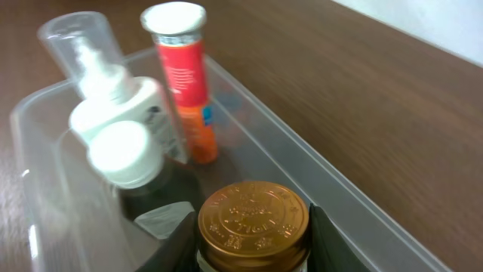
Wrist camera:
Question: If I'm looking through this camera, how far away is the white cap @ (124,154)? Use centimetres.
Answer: 11.7 centimetres

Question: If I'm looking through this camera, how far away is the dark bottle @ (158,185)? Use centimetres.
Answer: 13.7 centimetres

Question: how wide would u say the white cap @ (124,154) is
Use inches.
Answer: 1.4 inches

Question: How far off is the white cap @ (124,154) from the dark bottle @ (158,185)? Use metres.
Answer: 0.029 metres

